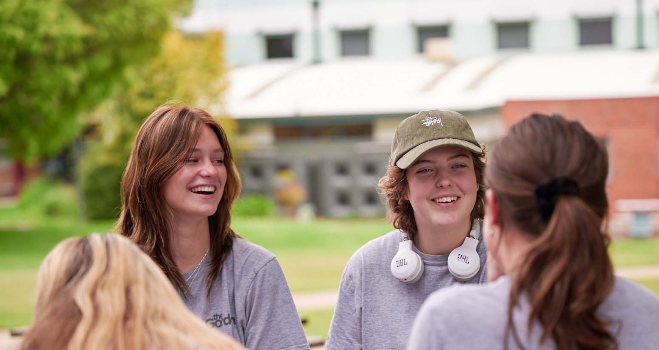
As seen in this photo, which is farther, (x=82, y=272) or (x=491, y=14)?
(x=491, y=14)

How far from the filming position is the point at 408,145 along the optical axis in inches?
112

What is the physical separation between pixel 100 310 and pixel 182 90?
23522mm

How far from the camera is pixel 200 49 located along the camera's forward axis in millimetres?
25829

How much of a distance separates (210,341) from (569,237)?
81 cm

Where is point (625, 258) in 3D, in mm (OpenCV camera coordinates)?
(5936, 1668, 15906)

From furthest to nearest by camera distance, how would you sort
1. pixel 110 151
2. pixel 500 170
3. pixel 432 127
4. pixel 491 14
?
pixel 491 14
pixel 110 151
pixel 432 127
pixel 500 170

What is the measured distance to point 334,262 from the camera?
53.4 feet

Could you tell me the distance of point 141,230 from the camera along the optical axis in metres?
3.12

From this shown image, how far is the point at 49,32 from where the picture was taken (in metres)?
16.3

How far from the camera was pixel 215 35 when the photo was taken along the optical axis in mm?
26017

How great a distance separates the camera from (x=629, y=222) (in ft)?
65.2

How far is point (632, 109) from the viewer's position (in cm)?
2152

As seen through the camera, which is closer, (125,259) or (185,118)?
(125,259)

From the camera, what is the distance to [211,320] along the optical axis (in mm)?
2935

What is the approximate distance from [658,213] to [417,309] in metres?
19.5

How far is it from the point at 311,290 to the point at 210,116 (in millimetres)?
10088

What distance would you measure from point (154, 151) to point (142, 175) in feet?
0.39

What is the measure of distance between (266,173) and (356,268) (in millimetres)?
23615

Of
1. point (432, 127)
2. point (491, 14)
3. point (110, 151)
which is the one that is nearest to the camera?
point (432, 127)

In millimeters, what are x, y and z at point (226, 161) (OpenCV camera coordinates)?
(-413, -53, 3186)

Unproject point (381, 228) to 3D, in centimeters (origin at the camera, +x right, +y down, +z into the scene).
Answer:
(133, 137, 2044)

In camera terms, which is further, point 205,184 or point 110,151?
point 110,151
